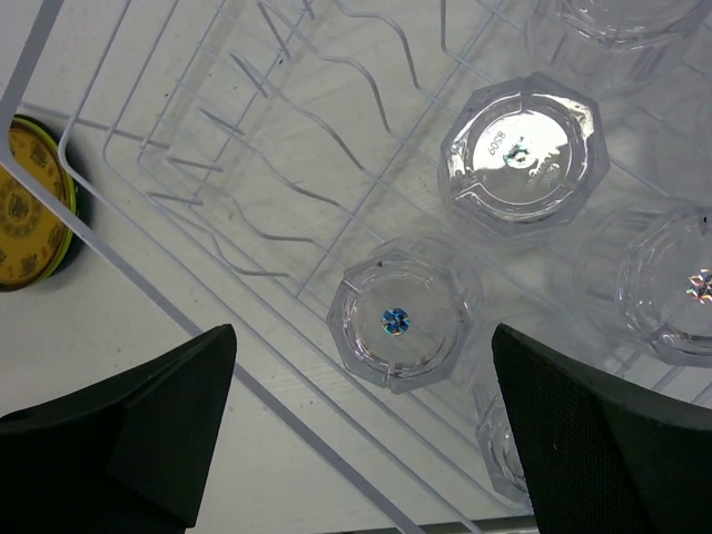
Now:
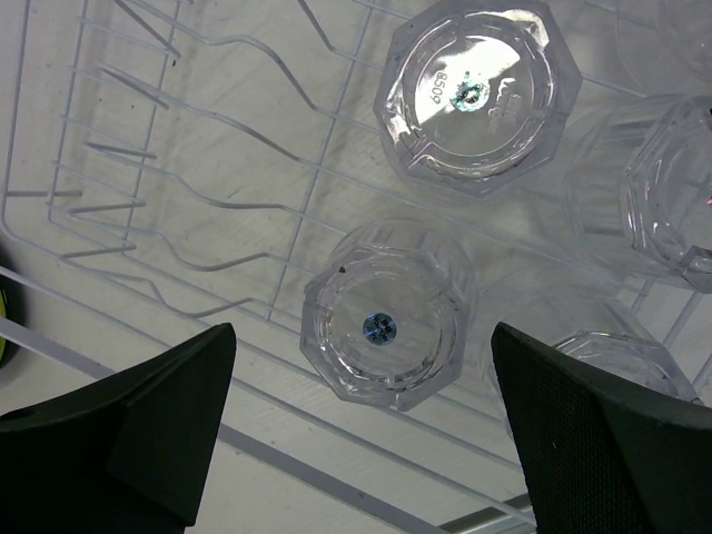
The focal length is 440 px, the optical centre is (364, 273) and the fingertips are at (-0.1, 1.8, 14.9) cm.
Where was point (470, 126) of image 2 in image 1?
[512, 179]
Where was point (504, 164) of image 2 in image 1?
[532, 216]
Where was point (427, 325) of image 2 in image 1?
[435, 329]
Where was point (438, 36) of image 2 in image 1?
[508, 103]
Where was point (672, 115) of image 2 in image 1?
[674, 214]
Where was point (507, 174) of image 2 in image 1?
[533, 225]
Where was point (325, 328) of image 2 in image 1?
[351, 309]
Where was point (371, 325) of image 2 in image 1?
[389, 316]
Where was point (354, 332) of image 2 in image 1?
[373, 318]
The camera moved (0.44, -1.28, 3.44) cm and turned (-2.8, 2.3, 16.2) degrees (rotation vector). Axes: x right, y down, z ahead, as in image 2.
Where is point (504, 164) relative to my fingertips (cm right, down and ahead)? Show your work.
Match in image 1: (532, 216)
Lens distortion: small
With the camera's turn undone = (532, 216) rotated by (2.8, -2.3, -16.2) degrees = (488, 153)
Parallax in x = 488 - 504 = -16 px
Pixels from centre = 488 - 364 = 124 px
Depth = (focal length × move right - pixels from centre × move ahead) / parallax = (440 × 0.44 - 124 × 3.44) / (-16) = (193.6 - 426.56) / (-16) = -232.96 / (-16) = 14.6 cm
Right of the camera = (x - centre x) × depth / focal length = (504 - 364) × 14.6 / 440 = 4.6 cm
Down from the camera = (y - centre y) × depth / focal length = (164 - 273) × 14.6 / 440 = -3.6 cm
Offset = (right, down, depth) - fingertips = (4.6, -3.6, 14.6) - (-0.1, 1.8, 14.9) = (4.7, -5.4, -0.3) cm
Would the fingertips close on that exact spot? no
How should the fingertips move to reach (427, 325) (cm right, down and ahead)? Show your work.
Match in image 1: (435, 329)
Lens distortion: small
With the camera's turn undone = (435, 329) rotated by (2.8, -2.3, -16.2) degrees = (427, 288)
Parallax in y = 288 - 325 = -37 px
Pixels from centre = 288 - 273 = 15 px
Depth = (focal length × move down - pixels from centre × move ahead) / parallax = (440 × (-1.28) - 15 × 3.44) / (-37) = (-563.2 - 51.6) / (-37) = -614.8 / (-37) = 16.6 cm
Right of the camera = (x - centre x) × depth / focal length = (427 - 364) × 16.6 / 440 = 2.4 cm
Down from the camera = (y - centre y) × depth / focal length = (325 - 273) × 16.6 / 440 = 2.0 cm
Offset = (right, down, depth) - fingertips = (2.4, 2.0, 16.6) - (-0.1, 1.8, 14.9) = (2.5, 0.2, 1.7) cm
Would the fingertips close on that exact spot? maybe
